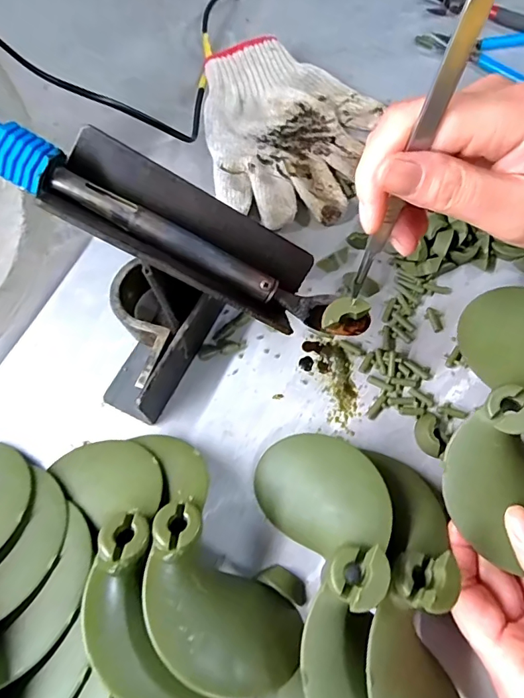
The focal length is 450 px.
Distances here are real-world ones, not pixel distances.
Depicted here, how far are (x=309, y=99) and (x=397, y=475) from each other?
1.039 feet

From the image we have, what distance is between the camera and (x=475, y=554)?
0.745ft

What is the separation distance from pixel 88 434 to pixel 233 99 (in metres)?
0.290

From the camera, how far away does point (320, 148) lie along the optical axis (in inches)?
14.45

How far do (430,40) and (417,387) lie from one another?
0.362 metres

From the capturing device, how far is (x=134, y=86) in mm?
421

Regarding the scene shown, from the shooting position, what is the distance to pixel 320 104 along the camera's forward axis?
1.256ft

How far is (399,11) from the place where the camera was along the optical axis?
454 mm

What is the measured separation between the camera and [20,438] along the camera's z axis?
11.58 inches

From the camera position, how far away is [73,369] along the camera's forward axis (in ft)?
1.035

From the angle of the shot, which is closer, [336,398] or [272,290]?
[272,290]

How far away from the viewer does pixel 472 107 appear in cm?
15.9

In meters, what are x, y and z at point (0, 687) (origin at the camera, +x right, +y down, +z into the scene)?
(-0.109, 0.143, 0.206)

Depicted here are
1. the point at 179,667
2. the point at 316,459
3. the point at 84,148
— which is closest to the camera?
the point at 179,667

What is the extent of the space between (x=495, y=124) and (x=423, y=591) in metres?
0.201

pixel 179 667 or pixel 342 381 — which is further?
pixel 342 381

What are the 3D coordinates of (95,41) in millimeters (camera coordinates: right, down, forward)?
(-158, -297, 449)

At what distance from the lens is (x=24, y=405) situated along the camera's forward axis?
1.003 feet

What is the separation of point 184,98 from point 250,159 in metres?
0.108

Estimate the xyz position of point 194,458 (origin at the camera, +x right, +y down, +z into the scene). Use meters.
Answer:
(-0.037, 0.062, 0.262)

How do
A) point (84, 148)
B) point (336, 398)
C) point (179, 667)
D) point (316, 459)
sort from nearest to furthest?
point (179, 667) < point (84, 148) < point (316, 459) < point (336, 398)

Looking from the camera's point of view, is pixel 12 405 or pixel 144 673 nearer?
pixel 144 673

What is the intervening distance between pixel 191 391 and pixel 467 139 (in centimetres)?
21.4
